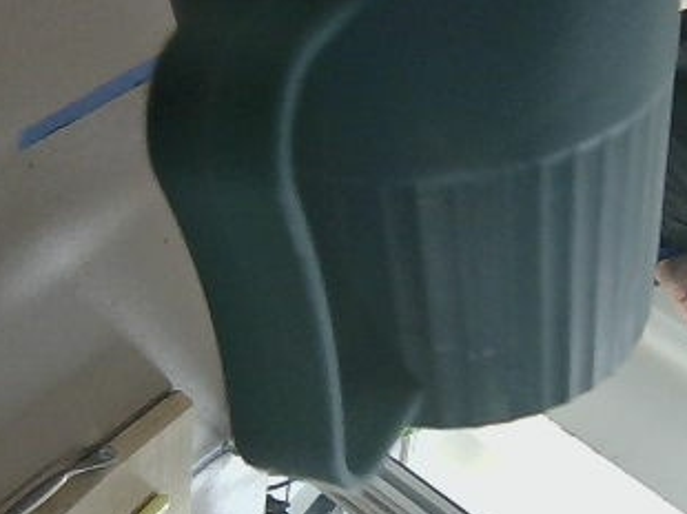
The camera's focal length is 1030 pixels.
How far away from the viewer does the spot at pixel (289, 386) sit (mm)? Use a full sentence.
The distance between the lens and the spot at pixel (289, 386) is 138 millimetres.
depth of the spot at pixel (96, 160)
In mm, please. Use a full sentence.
The spot at pixel (96, 160) appears at a camera distance of 484 millimetres.
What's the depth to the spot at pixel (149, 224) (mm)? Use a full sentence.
The scene depth at the spot at pixel (149, 224) is 549 millimetres.
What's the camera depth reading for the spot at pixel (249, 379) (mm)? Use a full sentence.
The image puts the spot at pixel (249, 379) at a depth of 140 millimetres.
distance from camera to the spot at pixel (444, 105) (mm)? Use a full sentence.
The image puts the spot at pixel (444, 105) at a depth of 137 millimetres.
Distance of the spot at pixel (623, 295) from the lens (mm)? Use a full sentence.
As far as I can tell, the spot at pixel (623, 295) is 172 millimetres from the camera.
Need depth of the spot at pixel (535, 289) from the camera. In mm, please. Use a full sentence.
The estimated depth of the spot at pixel (535, 289) from the camera is 159 millimetres.
